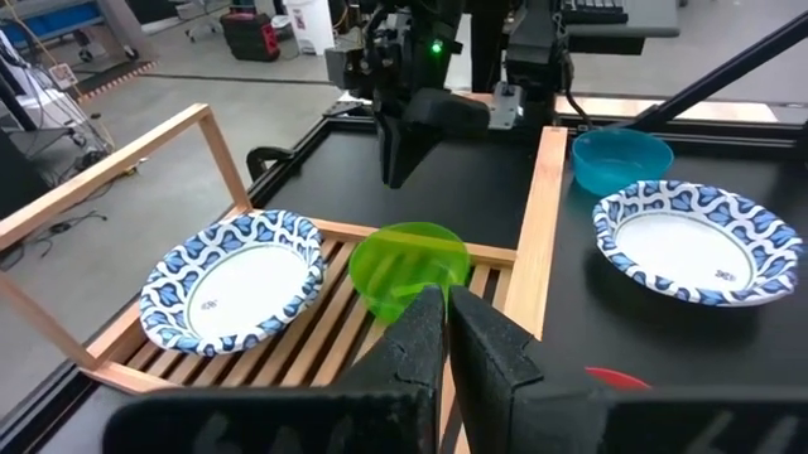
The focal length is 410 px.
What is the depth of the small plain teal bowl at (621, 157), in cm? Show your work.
True size ≈ 12.3 cm
Opposite edges: (574, 170), (664, 142)
Size in pixels = √((664 − 574)² + (170 − 142)²) = 94 px
Depth = focal length × true size / size in pixels = 410 × 12.3 / 94 = 53.6 cm
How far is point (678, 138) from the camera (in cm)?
60.3
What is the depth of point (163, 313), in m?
0.395
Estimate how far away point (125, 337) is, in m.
0.404
